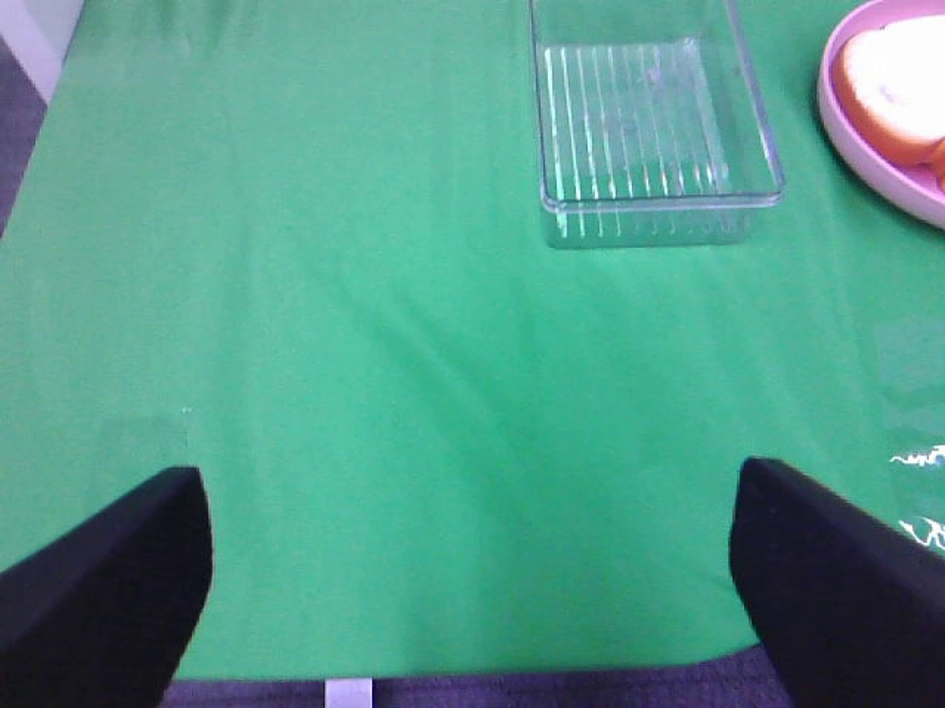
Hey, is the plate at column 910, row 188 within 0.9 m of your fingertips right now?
yes
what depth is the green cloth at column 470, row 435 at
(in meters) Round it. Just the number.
0.39
